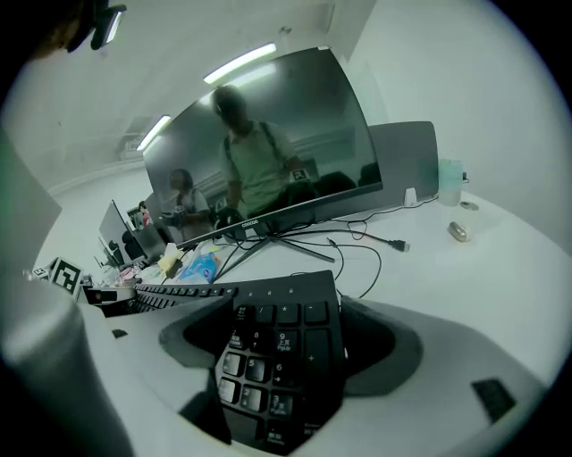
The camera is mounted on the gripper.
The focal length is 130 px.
### Find a curved monitor and give the pixel.
(268, 144)

### Camera-wise, pixel (329, 220) or pixel (214, 131), which is closer?
pixel (214, 131)

### What depth does the camera see pixel (393, 236) at?
about 26.0 centimetres

